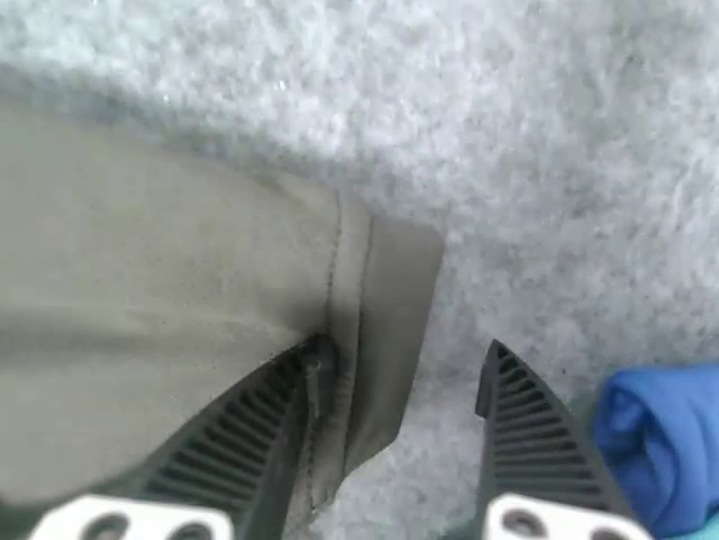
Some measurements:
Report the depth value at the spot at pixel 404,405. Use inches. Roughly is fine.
5
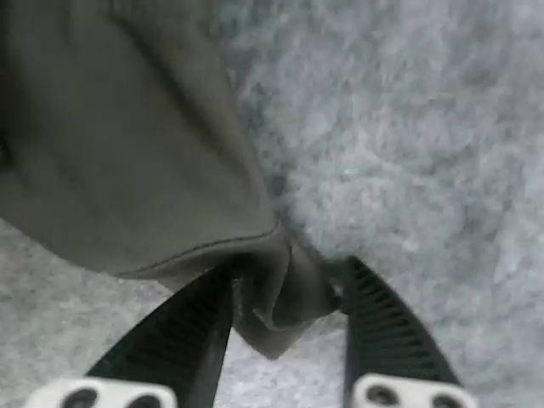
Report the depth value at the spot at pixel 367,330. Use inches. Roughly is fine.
4
